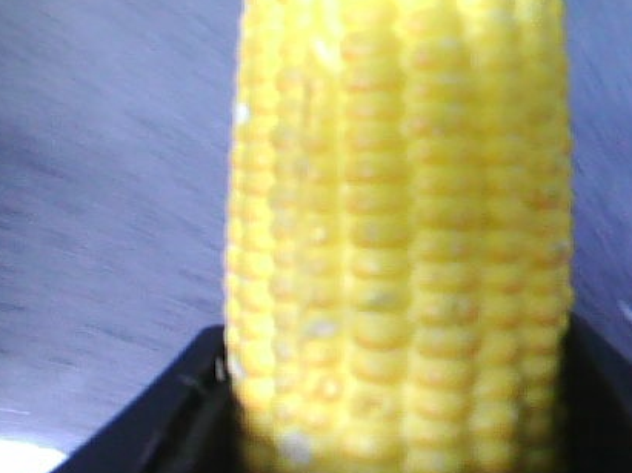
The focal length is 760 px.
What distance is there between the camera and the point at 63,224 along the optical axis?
28.2 centimetres

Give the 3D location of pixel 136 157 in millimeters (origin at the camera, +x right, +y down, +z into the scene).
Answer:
(-66, -29, 283)

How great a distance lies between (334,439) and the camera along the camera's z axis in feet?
0.28

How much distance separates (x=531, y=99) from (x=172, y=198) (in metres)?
0.21

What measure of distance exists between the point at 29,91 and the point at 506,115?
241 millimetres

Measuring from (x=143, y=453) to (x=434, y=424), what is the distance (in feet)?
0.10

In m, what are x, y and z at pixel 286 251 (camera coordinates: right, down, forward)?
(-0.003, 0.002, 0.090)

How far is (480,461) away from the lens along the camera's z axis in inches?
3.33

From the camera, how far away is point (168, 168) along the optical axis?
0.925ft

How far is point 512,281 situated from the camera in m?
0.09

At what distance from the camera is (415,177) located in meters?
0.09

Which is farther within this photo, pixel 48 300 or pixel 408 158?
pixel 48 300

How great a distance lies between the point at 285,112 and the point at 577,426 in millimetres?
48

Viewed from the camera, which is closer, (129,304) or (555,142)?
(555,142)

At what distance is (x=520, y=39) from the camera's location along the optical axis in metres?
0.09

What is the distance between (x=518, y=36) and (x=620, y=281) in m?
0.20

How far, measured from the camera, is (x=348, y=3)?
0.09 m

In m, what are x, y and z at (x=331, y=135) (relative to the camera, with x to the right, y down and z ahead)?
(0.002, -0.012, 0.086)

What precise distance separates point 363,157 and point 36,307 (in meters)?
0.22

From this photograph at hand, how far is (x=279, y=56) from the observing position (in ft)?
0.30

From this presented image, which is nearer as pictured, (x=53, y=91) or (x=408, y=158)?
(x=408, y=158)
